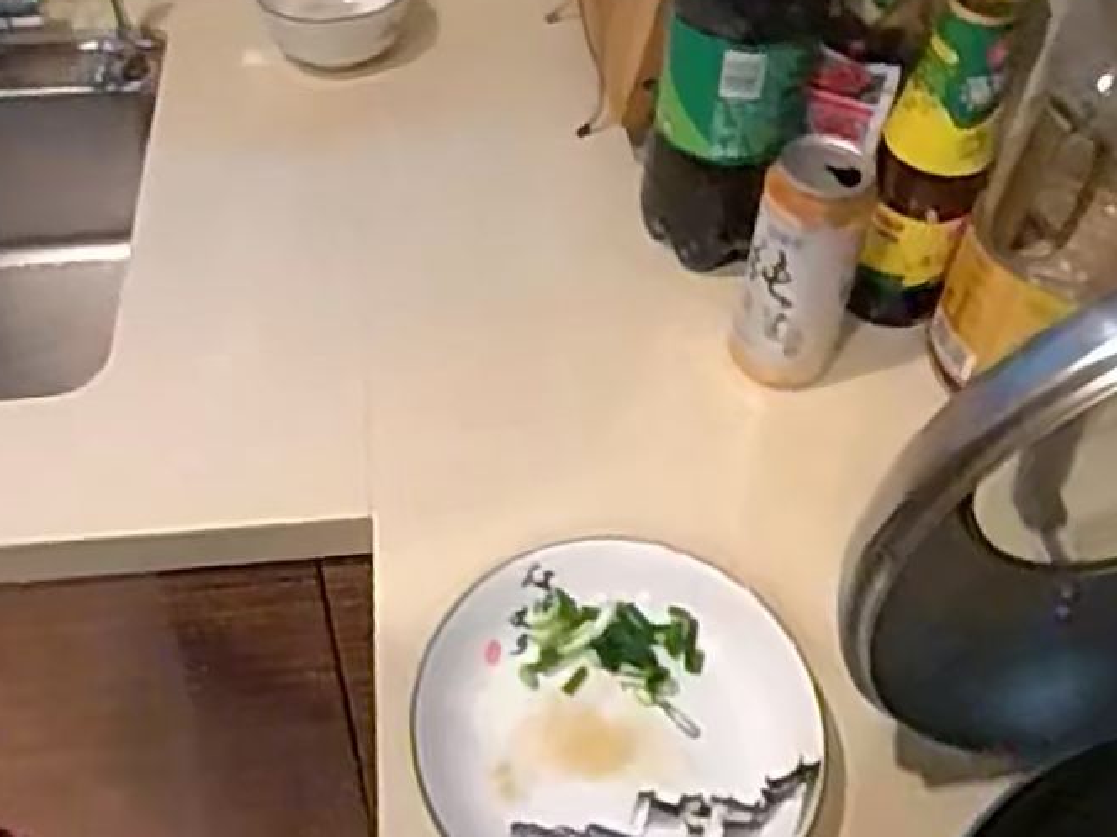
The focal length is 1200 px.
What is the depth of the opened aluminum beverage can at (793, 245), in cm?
74.3
